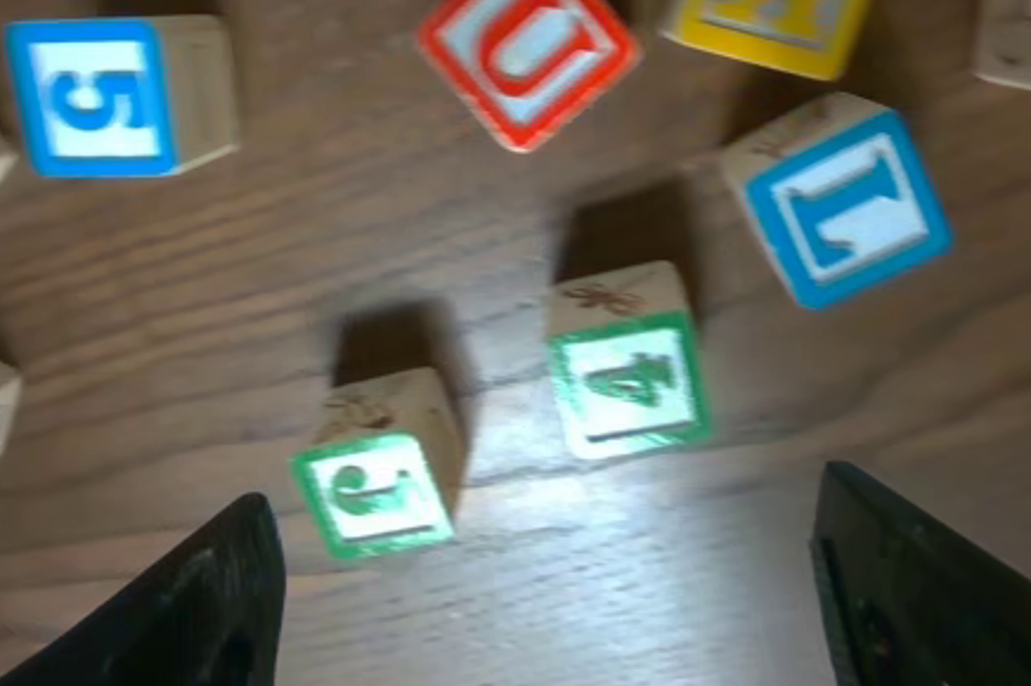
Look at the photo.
Question: Which way should I slide the picture under the crop box to centre the blue-framed cube located at (828,171), left or right?
Answer: left

Question: With pixel columns counted from the left edge, is the blue-framed cube located at (828,171)'s column minus the centre column negative or positive?
Answer: positive

